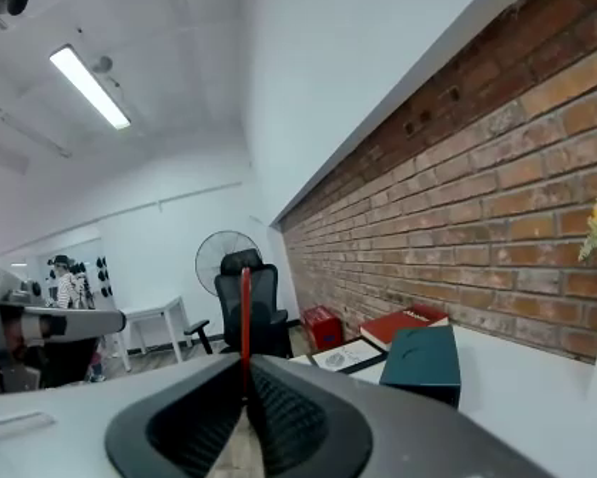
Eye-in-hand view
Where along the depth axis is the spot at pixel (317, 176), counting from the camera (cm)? ~117.1 centimeters
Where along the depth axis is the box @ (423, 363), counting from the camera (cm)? ~38.7 centimeters
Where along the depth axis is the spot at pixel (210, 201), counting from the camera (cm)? ~279.4 centimeters
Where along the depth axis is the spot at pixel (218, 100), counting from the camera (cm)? ~244.5 centimeters
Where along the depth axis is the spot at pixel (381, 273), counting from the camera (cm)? ~98.8 centimeters
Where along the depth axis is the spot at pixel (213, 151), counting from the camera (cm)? ~284.4 centimeters
